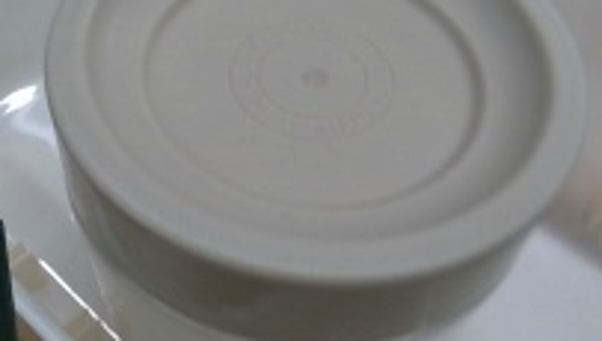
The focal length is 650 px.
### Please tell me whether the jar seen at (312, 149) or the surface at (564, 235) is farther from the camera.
surface at (564, 235)

